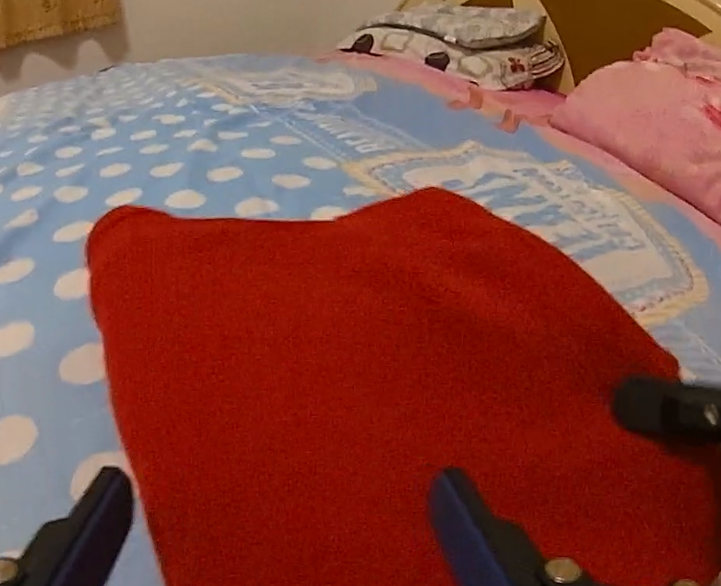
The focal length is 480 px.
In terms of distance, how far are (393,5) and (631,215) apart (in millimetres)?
1563

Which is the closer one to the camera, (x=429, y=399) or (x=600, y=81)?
(x=429, y=399)

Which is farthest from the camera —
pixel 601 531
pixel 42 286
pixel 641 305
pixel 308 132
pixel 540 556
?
pixel 308 132

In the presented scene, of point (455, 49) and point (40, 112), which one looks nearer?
point (40, 112)

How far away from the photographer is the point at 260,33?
75.33 inches

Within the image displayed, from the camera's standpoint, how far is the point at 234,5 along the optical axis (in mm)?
1780

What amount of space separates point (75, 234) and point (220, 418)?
9.73 inches

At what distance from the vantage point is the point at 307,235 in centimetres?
22.4

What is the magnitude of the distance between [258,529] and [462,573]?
0.170ft

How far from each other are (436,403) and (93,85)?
40.48 inches

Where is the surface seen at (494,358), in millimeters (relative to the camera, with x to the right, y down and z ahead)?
(48, 22, 163)

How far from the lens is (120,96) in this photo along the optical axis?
70.6 centimetres

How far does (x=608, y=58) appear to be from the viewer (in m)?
1.005

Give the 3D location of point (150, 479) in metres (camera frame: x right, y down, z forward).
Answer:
(-0.057, 0.051, 0.115)

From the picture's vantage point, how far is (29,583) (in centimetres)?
5.2

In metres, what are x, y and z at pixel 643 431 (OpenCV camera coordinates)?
(0.099, 0.043, 0.138)

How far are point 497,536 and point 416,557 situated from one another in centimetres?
2.9

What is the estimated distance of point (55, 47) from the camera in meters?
1.453

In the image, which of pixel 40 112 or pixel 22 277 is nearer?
pixel 22 277

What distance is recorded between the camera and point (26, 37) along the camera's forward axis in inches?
51.87

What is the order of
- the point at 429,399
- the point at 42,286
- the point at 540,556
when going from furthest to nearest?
the point at 42,286 → the point at 429,399 → the point at 540,556

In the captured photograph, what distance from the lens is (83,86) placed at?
83.0cm

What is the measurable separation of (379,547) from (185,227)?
7.07 inches
